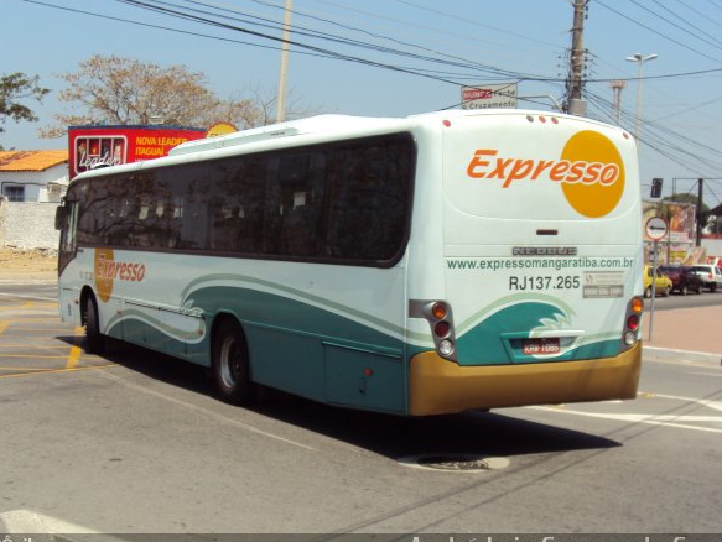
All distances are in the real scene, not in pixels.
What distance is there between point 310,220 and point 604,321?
9.80ft

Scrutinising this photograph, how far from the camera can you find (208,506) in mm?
5948

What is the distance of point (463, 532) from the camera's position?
5.46 m

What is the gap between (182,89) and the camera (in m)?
53.0

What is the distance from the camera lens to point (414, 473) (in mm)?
7004

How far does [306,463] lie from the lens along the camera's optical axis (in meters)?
7.22

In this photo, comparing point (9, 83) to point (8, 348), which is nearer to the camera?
point (8, 348)

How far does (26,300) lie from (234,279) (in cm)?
1679

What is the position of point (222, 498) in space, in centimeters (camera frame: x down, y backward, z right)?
(163, -615, -100)

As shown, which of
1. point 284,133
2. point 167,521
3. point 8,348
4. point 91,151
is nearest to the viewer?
point 167,521

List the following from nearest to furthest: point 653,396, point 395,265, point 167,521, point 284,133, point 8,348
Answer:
point 167,521 → point 395,265 → point 284,133 → point 653,396 → point 8,348

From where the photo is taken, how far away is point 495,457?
763cm

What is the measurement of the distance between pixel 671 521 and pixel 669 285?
40506mm

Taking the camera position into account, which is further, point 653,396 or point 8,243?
point 8,243

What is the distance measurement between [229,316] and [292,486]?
381 centimetres

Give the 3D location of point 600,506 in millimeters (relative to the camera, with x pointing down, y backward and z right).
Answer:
(1678, -6091, 1700)

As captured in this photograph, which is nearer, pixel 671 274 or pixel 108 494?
pixel 108 494

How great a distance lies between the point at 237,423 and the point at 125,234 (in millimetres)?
4974

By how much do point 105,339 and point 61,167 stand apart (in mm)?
40483

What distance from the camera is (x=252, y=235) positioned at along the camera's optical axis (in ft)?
31.0

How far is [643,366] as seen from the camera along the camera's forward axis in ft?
49.1

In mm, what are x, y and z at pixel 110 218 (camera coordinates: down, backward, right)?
(-820, -13306, -3895)

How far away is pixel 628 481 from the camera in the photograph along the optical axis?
22.3ft
